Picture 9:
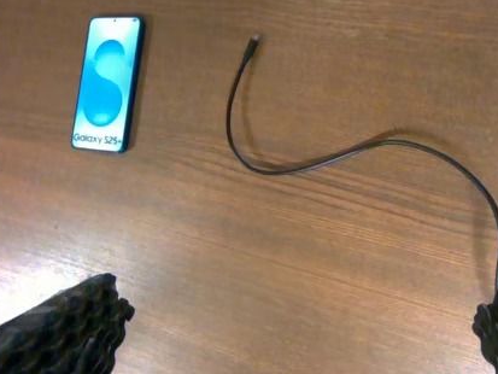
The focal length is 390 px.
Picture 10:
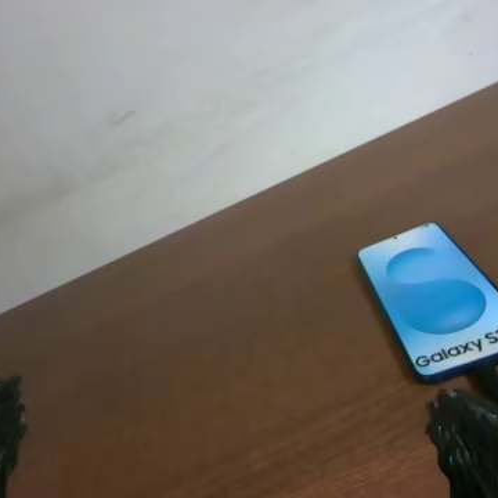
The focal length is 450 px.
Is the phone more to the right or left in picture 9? left
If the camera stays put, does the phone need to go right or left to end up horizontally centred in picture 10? left
